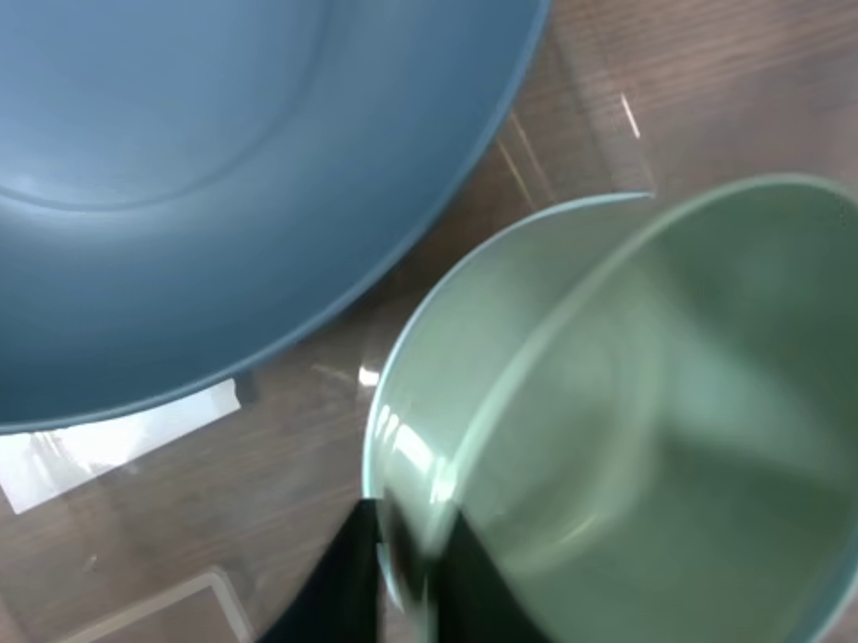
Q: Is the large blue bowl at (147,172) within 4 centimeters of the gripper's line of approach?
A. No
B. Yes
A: A
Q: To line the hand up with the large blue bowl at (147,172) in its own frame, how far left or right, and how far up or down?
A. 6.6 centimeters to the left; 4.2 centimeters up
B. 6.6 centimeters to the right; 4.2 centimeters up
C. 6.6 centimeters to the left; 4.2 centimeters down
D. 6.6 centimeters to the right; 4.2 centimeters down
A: A
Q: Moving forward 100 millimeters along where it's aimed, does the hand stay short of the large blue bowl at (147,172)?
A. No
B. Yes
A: A
